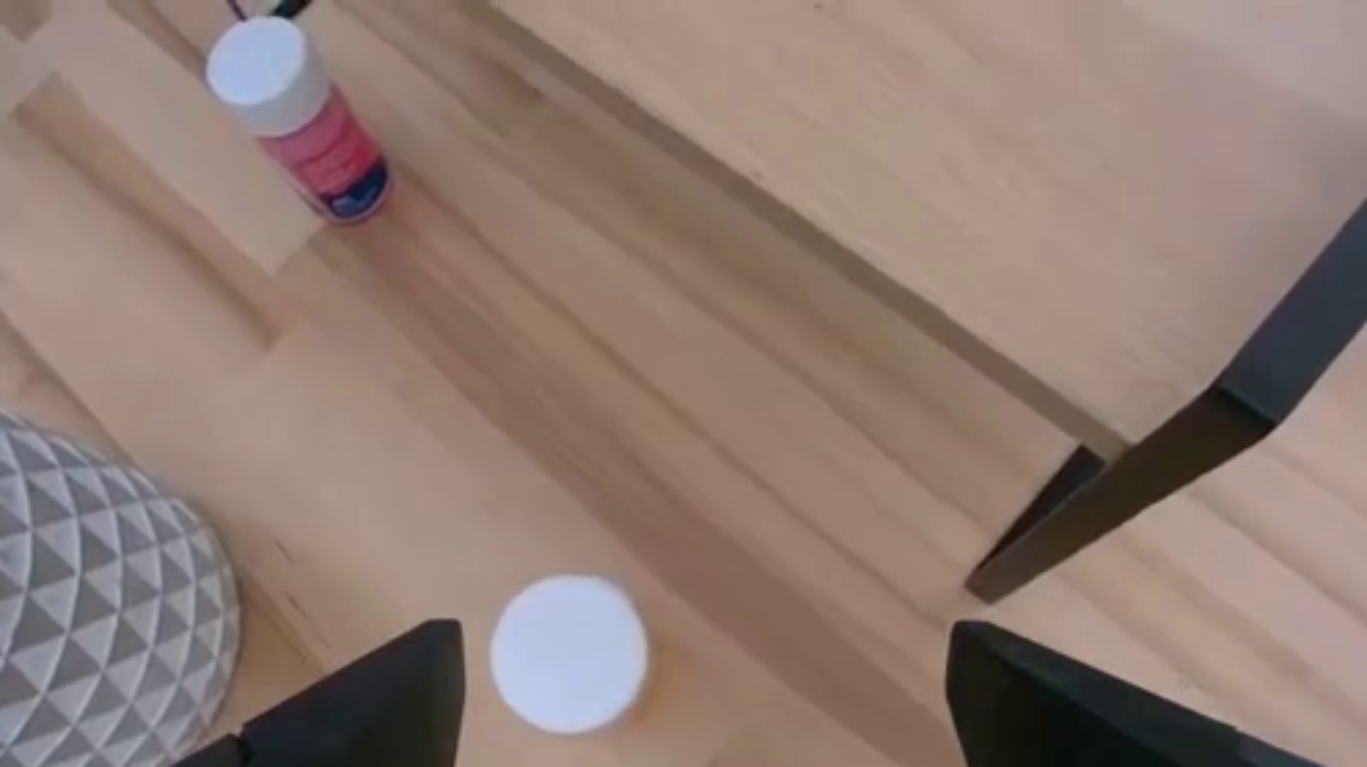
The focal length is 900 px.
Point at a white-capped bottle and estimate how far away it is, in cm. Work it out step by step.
Position in the image: (570, 655)
Edges: (490, 655), (650, 655)
Apparent span = 650 - 490 = 160 px
True span: about 4.6 cm
Depth = focal length * true span / apparent span = 900 * 4.6 / 160 = 25.9 cm
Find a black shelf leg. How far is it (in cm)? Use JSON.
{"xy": [1247, 438], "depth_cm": 13.9}
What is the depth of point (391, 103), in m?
0.397
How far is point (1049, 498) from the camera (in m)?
0.311
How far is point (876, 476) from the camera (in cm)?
32.2
